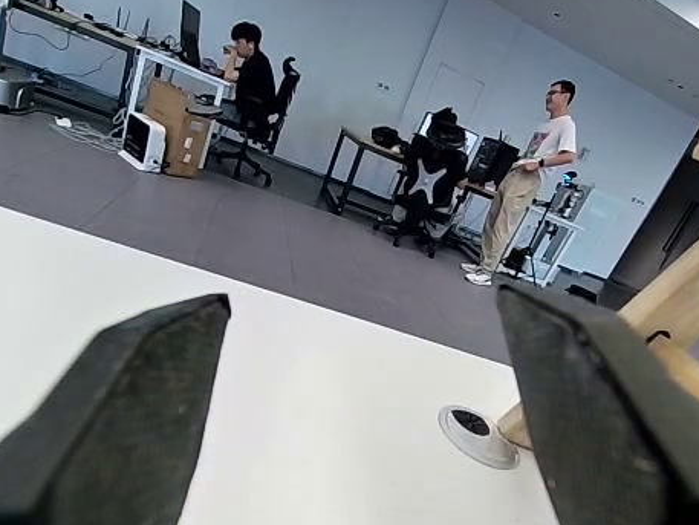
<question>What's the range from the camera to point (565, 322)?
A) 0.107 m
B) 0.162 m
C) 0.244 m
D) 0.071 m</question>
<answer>D</answer>
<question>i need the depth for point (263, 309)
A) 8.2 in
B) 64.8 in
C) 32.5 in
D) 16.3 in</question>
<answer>D</answer>
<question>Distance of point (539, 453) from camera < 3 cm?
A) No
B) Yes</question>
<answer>A</answer>
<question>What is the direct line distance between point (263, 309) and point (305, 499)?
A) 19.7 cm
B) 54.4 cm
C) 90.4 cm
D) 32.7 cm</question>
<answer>A</answer>
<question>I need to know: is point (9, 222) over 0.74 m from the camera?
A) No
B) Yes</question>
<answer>A</answer>
